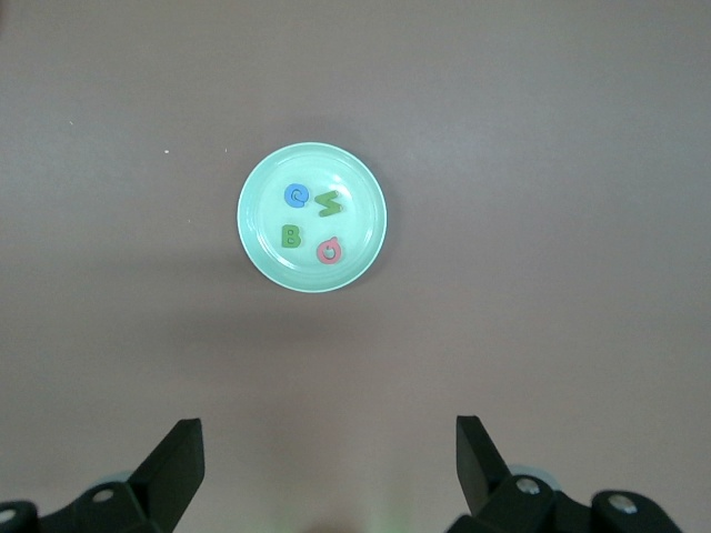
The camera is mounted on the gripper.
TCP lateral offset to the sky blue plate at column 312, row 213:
4.7 cm to the left.
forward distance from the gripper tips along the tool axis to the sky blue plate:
43.7 cm.
